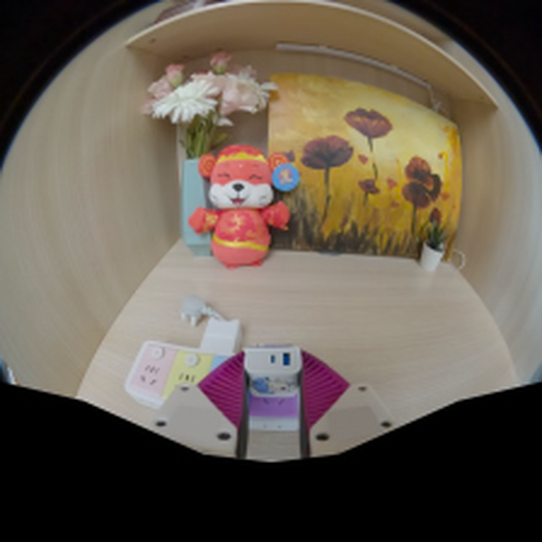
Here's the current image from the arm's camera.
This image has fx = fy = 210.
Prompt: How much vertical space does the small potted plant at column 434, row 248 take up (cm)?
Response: Its top is 11.7 cm up.

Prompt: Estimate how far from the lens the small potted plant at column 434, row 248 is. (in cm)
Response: It's roughly 38.1 cm from the lens.

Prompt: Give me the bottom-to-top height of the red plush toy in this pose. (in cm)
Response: Its top is 20.6 cm up.

